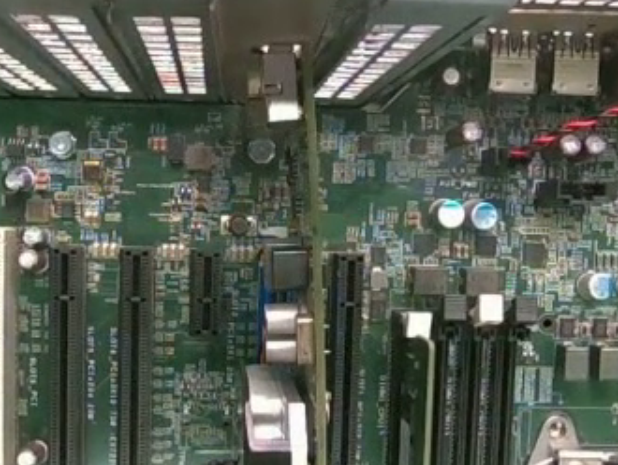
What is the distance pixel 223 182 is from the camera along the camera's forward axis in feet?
0.714

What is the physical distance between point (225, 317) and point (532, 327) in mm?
93

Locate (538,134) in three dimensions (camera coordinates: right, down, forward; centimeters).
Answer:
(6.7, -2.9, 22.7)

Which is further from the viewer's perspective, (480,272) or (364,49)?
(480,272)

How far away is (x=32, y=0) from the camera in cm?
11.2

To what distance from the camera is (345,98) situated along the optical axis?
207 millimetres

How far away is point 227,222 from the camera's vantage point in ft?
0.713

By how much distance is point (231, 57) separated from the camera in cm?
14.1

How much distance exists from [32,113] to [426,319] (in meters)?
0.127

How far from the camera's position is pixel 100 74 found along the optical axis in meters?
0.174

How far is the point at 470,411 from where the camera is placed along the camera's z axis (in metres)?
0.227

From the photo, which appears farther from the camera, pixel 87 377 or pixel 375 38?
pixel 87 377

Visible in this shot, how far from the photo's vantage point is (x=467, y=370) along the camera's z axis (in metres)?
0.226

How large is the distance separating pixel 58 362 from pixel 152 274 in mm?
38

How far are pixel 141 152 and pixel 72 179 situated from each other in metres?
0.022

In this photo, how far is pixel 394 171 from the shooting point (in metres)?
0.224

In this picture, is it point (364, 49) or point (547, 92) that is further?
point (547, 92)

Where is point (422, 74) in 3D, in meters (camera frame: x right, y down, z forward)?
(0.033, -0.046, 0.221)

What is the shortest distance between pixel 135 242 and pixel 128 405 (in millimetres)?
49

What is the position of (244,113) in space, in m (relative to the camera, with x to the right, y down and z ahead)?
(-0.019, -0.035, 0.216)

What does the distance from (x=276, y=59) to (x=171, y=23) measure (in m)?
0.021
